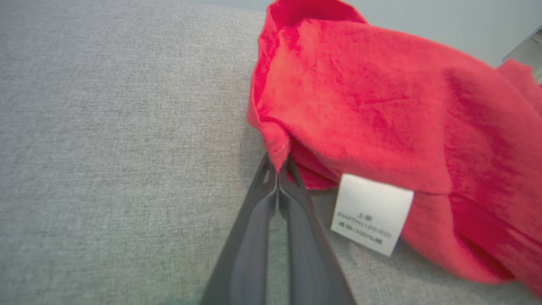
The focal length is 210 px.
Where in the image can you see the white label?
(372, 214)

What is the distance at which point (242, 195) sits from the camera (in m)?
0.11

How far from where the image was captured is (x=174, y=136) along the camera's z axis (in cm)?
12.0

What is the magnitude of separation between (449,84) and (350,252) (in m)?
0.09

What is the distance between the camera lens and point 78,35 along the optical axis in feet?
0.51

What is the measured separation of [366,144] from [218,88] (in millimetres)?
109

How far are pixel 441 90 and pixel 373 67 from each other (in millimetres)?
30

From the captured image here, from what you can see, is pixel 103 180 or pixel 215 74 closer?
pixel 103 180

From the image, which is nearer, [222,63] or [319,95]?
[319,95]

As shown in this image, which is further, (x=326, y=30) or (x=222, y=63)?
(x=222, y=63)

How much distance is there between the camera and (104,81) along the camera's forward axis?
0.13m

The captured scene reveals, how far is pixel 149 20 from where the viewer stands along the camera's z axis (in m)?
0.19

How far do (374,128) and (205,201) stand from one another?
8.6 centimetres

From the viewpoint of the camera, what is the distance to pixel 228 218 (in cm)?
10.2

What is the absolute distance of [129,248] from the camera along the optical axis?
87 mm

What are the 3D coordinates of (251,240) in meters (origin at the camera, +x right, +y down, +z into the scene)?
(-0.006, 0.028, 0.060)

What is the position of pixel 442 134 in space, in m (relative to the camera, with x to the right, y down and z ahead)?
(0.071, -0.004, 0.084)

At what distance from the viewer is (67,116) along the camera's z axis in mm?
113
